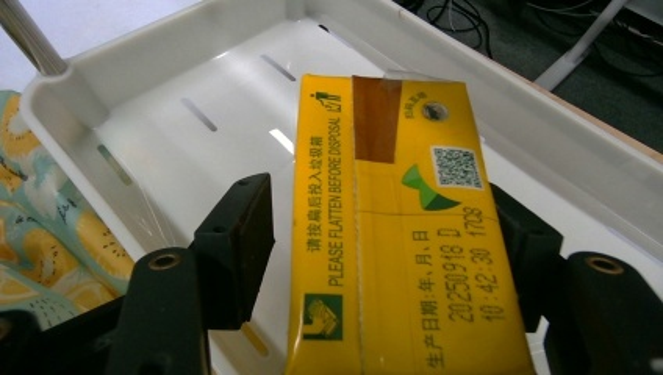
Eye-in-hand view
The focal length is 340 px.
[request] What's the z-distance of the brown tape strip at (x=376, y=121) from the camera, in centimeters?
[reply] 7.2 centimetres
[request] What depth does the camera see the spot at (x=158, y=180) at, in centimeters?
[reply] 18.5 centimetres
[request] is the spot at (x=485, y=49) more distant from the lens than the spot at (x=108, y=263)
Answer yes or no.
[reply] Yes
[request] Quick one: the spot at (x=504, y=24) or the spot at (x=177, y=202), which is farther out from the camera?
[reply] The spot at (x=504, y=24)
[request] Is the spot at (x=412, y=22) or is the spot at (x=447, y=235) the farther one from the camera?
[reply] The spot at (x=412, y=22)
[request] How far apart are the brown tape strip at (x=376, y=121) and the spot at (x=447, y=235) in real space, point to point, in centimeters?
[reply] 2.8 centimetres
